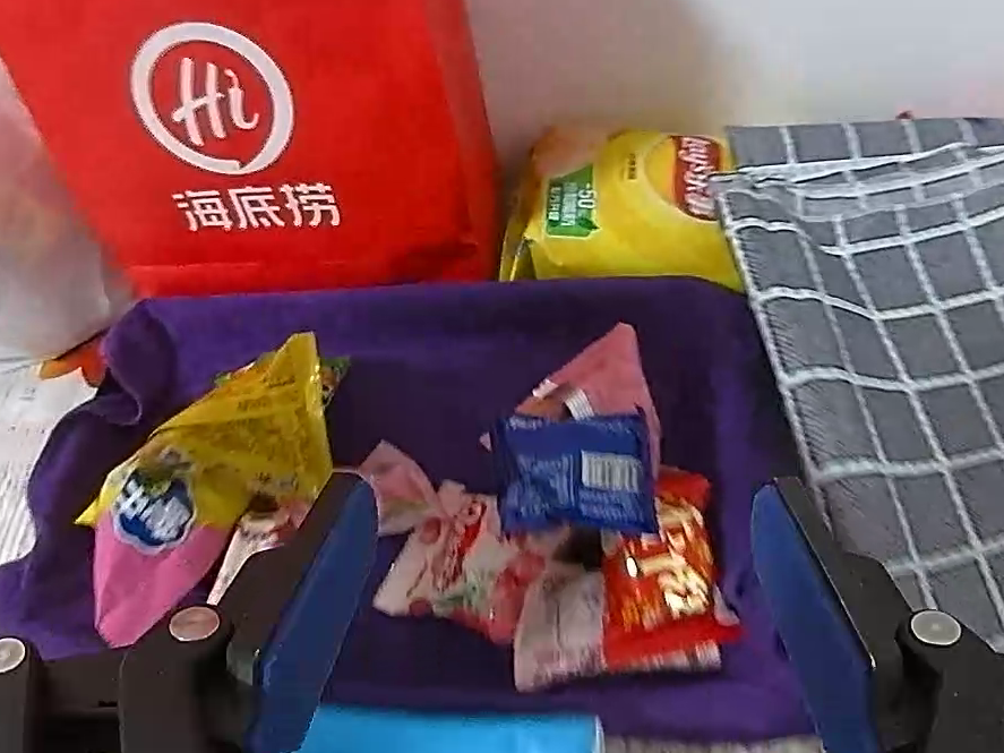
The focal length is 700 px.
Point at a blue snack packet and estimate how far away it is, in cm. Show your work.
Position in the image: (585, 469)
Edge pixels: (504, 475), (654, 473)
Apparent span = √((654 - 504)² + (475 - 473)²) = 150 px
Real span ≈ 5.4 cm
Depth = focal length × real span / apparent span = 700 × 5.4 / 150 = 25.2 cm
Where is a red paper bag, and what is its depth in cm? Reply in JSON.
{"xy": [226, 25], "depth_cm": 24.5}
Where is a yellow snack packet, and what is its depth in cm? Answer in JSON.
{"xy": [623, 204], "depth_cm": 37.1}
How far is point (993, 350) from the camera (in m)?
0.308
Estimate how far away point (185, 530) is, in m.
0.244
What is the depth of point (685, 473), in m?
0.275
